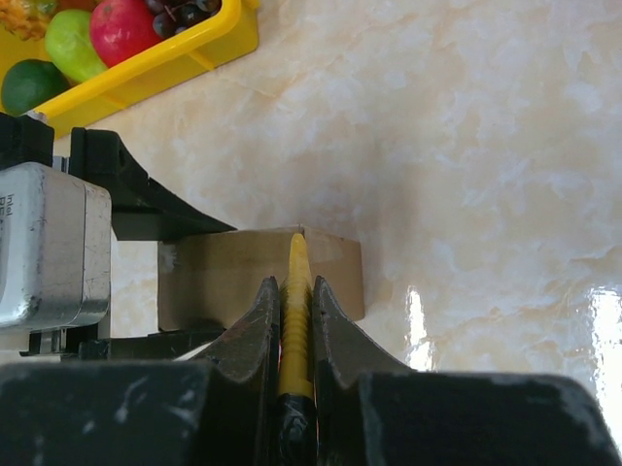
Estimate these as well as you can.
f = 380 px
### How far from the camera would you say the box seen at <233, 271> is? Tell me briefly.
The camera sees the box seen at <233, 271> at a depth of 0.226 m.

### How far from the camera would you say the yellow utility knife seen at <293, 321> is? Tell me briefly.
The camera sees the yellow utility knife seen at <293, 321> at a depth of 0.100 m.

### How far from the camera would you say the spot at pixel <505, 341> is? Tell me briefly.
The camera sees the spot at pixel <505, 341> at a depth of 0.254 m.

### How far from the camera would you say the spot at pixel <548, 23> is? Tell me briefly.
The camera sees the spot at pixel <548, 23> at a depth of 0.260 m.

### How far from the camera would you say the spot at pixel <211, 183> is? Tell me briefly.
The camera sees the spot at pixel <211, 183> at a depth of 0.374 m.

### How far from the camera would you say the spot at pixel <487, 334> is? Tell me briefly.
The camera sees the spot at pixel <487, 334> at a depth of 0.258 m.

